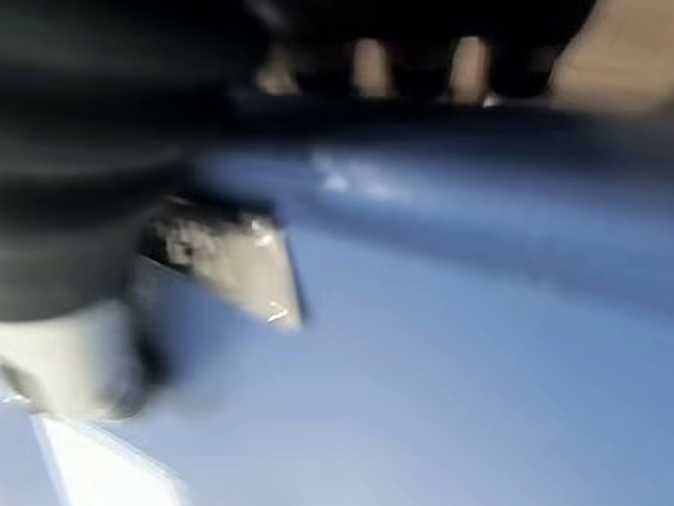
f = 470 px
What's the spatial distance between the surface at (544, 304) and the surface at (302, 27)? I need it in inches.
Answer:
2.2
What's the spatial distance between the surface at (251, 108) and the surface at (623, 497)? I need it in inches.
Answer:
3.4
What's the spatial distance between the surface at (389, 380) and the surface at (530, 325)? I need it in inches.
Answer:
1.1
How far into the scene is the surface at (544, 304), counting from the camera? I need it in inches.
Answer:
2.8
